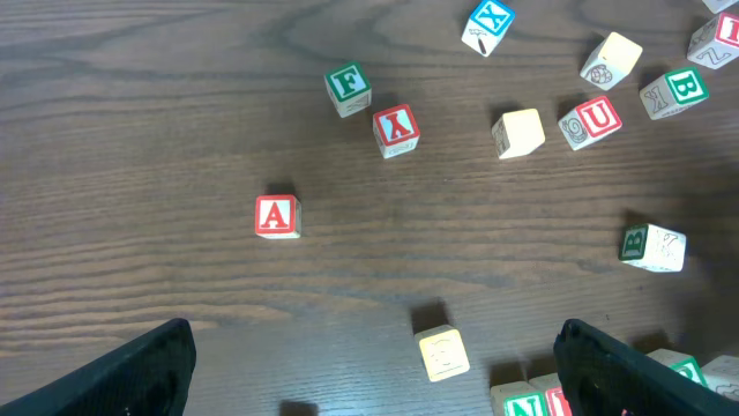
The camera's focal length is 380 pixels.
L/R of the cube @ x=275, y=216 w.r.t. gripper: left
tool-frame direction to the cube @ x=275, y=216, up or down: down
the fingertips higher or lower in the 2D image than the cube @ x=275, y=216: lower
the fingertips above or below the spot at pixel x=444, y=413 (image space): above
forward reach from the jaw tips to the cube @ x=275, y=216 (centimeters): 18.4
